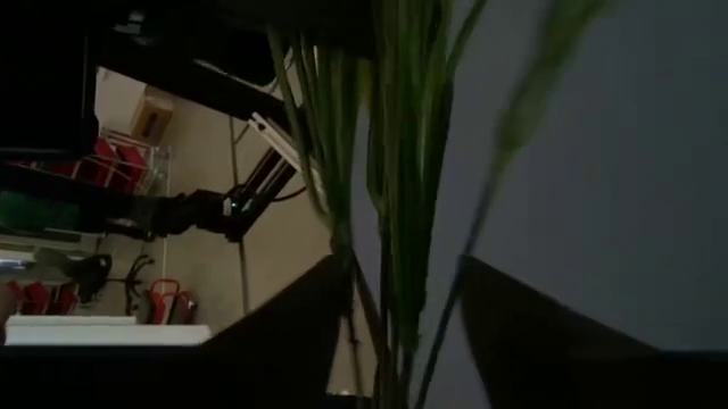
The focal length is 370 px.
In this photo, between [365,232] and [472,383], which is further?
[365,232]

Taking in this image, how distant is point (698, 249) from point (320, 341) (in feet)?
0.781

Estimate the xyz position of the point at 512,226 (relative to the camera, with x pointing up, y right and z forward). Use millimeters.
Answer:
(-16, 115, 293)

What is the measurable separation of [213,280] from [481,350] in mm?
2993

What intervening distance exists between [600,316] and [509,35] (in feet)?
0.810

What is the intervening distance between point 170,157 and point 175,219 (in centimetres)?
454.8

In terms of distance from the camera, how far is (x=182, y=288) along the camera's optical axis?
323.4 centimetres

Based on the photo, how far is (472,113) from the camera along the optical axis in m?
0.344

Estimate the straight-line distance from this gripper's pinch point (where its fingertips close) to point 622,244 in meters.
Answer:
0.199

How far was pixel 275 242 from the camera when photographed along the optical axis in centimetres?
221.3

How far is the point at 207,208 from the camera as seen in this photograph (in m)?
0.605

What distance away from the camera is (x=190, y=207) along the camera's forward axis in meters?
0.579

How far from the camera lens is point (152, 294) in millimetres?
3177

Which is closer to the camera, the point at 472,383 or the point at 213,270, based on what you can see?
the point at 472,383

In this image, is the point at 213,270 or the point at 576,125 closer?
the point at 576,125

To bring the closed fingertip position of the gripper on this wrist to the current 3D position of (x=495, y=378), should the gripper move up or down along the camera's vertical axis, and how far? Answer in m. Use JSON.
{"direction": "down", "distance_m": 0.019}

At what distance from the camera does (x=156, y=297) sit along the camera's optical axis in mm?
3154

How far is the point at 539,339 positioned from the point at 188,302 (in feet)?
11.133

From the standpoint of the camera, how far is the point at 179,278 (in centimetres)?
337.8

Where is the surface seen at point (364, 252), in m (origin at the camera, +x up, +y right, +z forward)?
(-0.051, -0.003, 0.407)

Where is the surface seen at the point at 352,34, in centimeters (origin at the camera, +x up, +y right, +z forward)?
(3.1, -0.3, 6.7)

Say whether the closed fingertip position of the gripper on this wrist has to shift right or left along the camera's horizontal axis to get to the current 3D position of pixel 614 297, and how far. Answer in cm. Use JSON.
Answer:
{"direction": "right", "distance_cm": 14.7}

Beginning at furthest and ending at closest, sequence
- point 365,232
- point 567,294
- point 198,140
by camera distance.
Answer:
point 198,140, point 365,232, point 567,294

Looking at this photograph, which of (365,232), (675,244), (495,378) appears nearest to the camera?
(495,378)

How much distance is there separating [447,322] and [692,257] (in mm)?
174

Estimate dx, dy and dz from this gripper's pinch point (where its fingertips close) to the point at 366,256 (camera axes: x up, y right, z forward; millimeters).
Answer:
(-36, -11, 295)

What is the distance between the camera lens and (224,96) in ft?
1.435
